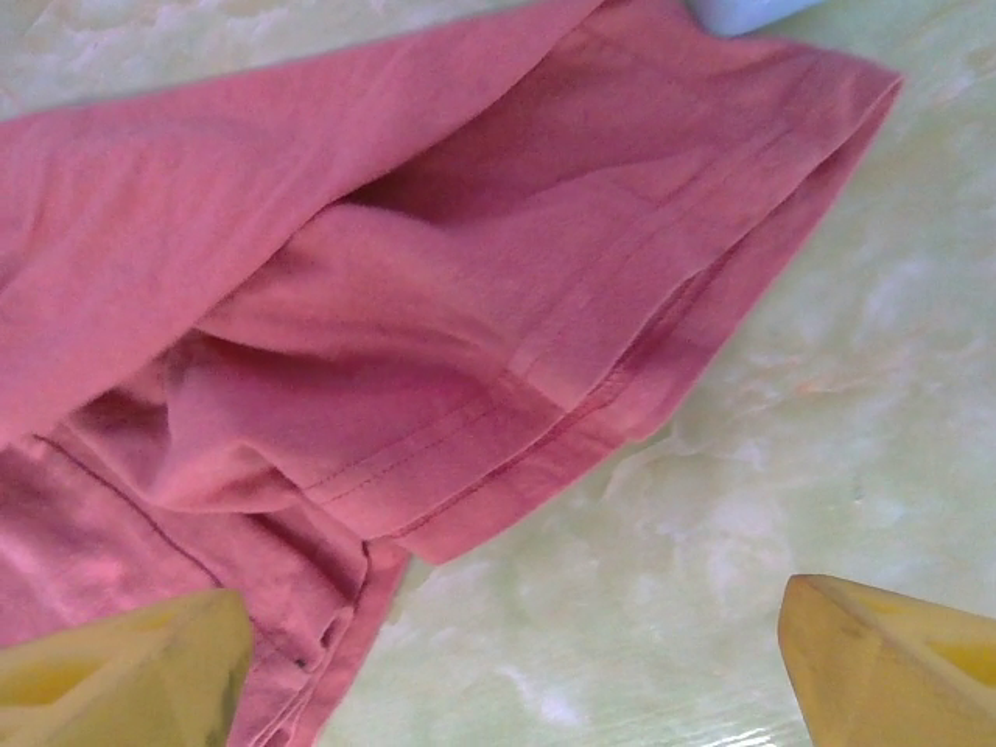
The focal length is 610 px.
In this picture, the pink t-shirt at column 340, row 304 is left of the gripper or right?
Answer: left
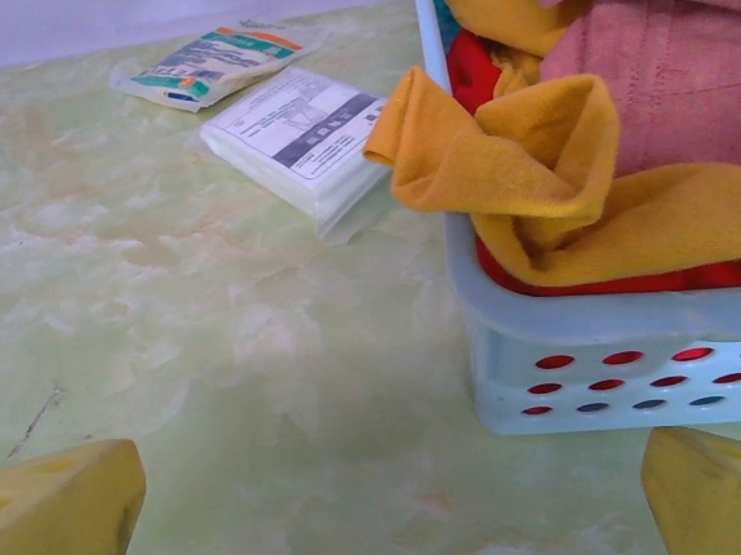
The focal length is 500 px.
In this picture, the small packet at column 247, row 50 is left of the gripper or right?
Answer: left
